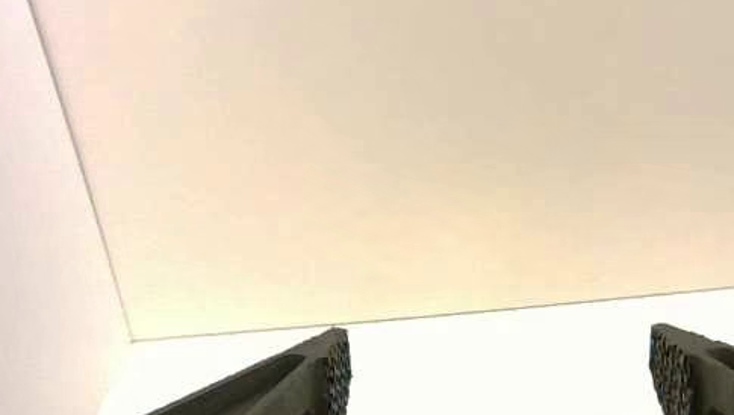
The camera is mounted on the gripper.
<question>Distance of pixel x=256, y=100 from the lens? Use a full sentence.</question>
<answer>The z-distance from the camera to pixel x=256, y=100 is 634 millimeters.</answer>
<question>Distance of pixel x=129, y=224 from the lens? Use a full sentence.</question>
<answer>The z-distance from the camera to pixel x=129, y=224 is 694 millimeters.</answer>
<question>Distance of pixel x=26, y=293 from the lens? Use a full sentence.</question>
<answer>The z-distance from the camera to pixel x=26, y=293 is 559 millimeters.</answer>
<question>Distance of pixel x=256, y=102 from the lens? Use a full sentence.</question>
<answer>The z-distance from the camera to pixel x=256, y=102 is 635 millimeters.</answer>
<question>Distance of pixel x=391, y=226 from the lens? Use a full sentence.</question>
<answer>The z-distance from the camera to pixel x=391, y=226 is 695 millimeters.</answer>
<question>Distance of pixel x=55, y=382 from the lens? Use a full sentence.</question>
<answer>The z-distance from the camera to pixel x=55, y=382 is 594 millimeters.</answer>
